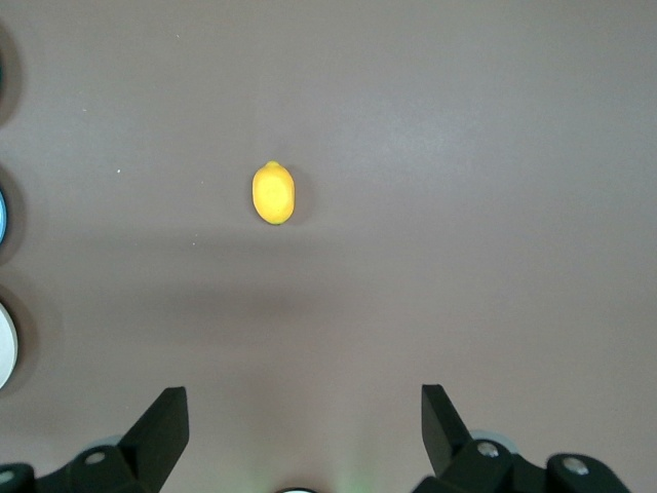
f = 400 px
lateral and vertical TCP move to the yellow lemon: Left 6.8 centimeters, up 10.8 centimeters.
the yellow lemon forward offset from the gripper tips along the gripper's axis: 41.1 centimeters.
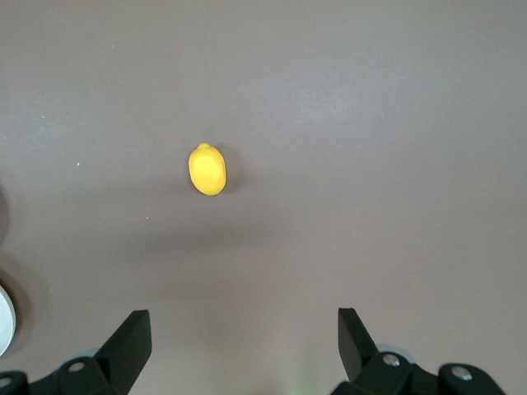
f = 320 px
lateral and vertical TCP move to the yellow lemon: Left 8.2 centimeters, up 6.0 centimeters.
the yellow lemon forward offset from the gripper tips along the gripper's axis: 38.0 centimeters.
